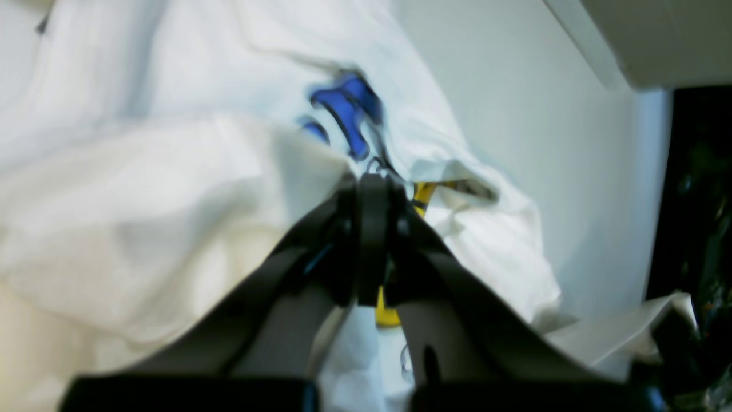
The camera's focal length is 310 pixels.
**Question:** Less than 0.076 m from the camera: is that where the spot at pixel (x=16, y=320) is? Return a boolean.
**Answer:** False

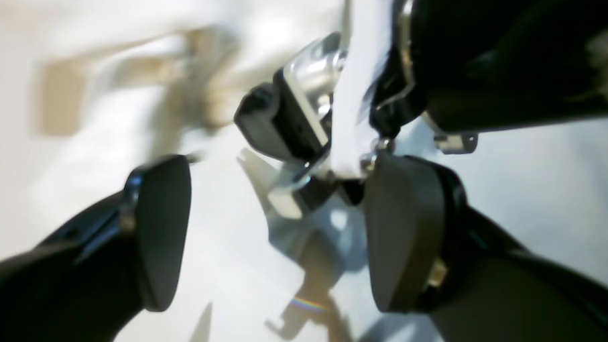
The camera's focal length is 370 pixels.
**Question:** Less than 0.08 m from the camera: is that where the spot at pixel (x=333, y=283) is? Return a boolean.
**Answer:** False

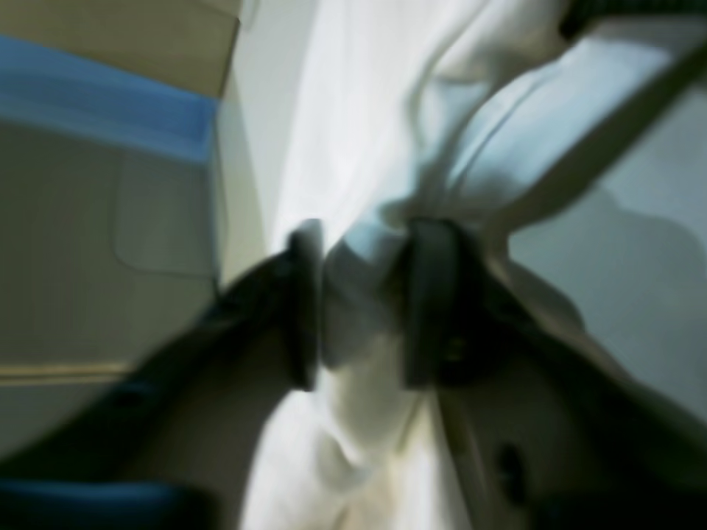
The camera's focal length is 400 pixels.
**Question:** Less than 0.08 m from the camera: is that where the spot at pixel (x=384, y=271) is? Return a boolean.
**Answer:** False

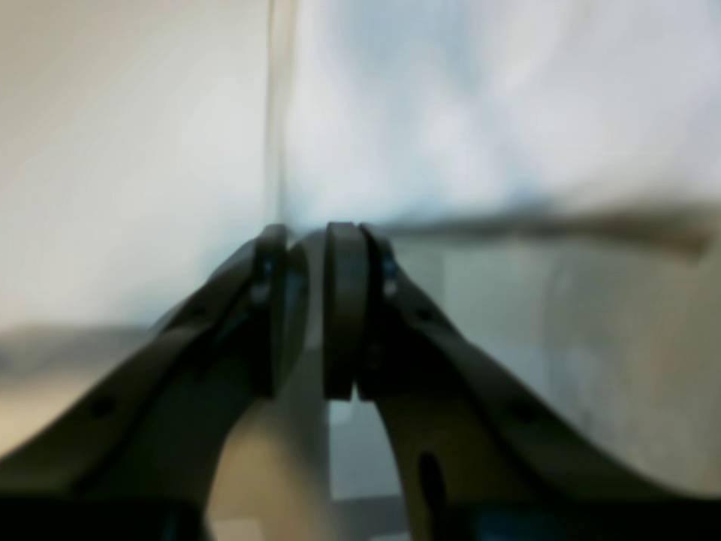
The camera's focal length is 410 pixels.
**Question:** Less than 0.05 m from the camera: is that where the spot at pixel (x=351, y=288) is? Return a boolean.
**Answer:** False

